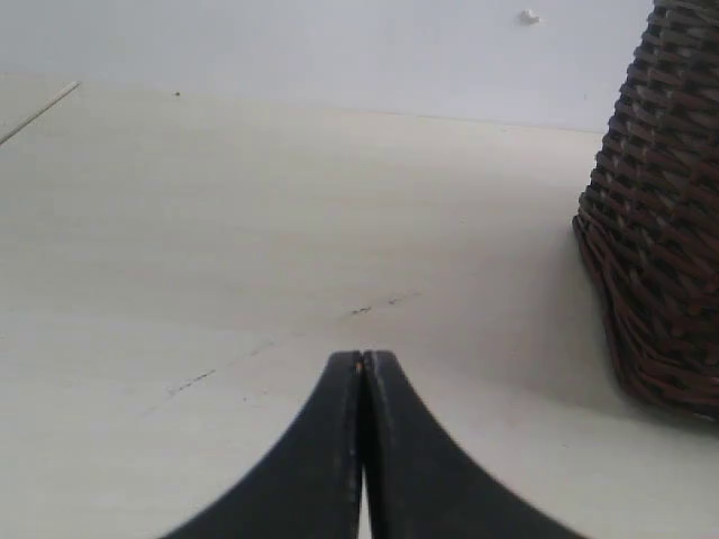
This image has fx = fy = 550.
Looking at this photo, what's the depth of the basket? (Use "N/A" if it's out of view.)

0.340 m

Find the table and give the pixel. (Use "N/A" if it's out of view.)

(225,225)

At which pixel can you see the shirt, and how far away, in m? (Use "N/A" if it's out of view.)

N/A

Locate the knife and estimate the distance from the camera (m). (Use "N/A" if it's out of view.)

N/A

